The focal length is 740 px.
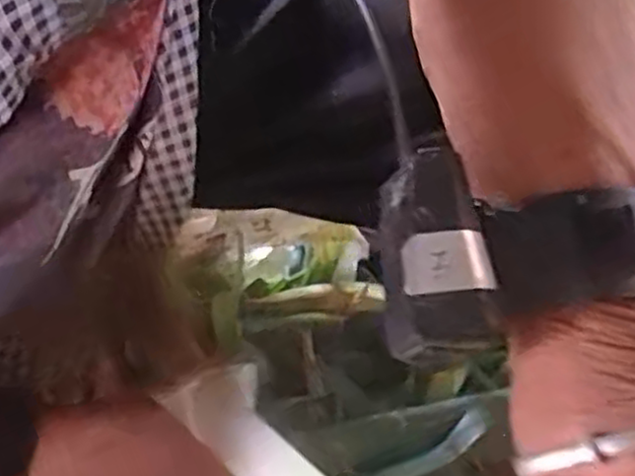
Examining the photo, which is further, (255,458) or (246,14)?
(246,14)

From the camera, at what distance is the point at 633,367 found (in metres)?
0.221

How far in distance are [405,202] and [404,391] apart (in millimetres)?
354

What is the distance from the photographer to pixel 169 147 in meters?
0.387

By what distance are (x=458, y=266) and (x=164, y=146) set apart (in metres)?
0.207

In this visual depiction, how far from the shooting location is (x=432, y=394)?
0.582 m

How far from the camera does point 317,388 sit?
552 millimetres

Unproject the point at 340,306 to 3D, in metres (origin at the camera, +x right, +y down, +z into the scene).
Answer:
(0.018, 0.052, 0.570)

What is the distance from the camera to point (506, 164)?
25.8 centimetres

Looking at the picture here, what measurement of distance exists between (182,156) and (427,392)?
0.298 metres

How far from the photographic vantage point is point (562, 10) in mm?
249

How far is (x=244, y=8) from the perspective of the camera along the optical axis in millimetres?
395

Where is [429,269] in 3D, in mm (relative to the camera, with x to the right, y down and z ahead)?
(35, 10, 230)

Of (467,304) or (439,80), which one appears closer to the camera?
(467,304)

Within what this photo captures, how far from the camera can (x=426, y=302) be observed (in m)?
0.226

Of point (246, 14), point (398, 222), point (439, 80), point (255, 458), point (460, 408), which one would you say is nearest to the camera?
point (398, 222)

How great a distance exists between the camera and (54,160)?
0.317 m

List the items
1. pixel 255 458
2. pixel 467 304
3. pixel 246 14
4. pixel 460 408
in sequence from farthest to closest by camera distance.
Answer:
pixel 460 408 > pixel 246 14 > pixel 255 458 > pixel 467 304

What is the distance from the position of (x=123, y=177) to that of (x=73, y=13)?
113 mm

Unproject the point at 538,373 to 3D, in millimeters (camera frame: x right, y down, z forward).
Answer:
(72, 44, 243)

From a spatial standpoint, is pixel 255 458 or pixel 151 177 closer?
pixel 255 458

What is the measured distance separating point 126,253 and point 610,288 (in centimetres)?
29.4

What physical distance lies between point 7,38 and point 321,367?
1.204ft
